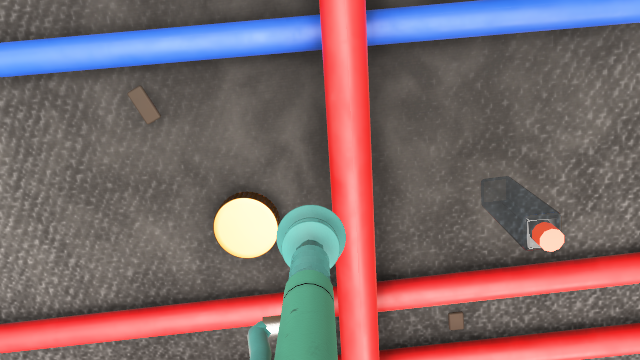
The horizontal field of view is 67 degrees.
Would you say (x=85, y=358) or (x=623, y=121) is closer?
(x=623, y=121)

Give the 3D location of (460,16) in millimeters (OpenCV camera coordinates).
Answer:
(102, -118, 351)

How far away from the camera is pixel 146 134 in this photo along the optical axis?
403mm

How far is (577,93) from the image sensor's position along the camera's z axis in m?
0.390

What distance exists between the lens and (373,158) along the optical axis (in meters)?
0.406

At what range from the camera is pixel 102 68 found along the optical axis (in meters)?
0.373

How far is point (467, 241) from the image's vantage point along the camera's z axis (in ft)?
1.396

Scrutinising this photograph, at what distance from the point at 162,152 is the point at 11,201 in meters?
0.142

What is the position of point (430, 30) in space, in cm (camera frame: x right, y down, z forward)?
(8.1, -10.9, 35.5)

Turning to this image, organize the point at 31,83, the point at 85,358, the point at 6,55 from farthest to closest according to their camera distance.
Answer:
the point at 85,358 > the point at 31,83 > the point at 6,55

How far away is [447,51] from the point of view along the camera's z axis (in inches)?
15.05

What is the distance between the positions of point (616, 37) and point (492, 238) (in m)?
0.187

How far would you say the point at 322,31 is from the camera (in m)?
0.334

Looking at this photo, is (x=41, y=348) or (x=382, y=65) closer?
(x=382, y=65)

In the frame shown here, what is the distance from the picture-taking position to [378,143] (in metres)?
0.403

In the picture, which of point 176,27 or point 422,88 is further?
point 422,88

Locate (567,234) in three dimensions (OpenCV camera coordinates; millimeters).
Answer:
(216, 47, 422)

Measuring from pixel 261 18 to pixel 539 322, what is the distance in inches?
14.30

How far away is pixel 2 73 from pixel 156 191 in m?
0.144

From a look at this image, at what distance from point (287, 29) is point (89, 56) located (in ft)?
0.490

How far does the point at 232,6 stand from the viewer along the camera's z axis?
1.231 ft

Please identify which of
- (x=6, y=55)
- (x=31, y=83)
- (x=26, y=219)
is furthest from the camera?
(x=26, y=219)

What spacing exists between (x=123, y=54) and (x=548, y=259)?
1.283 feet
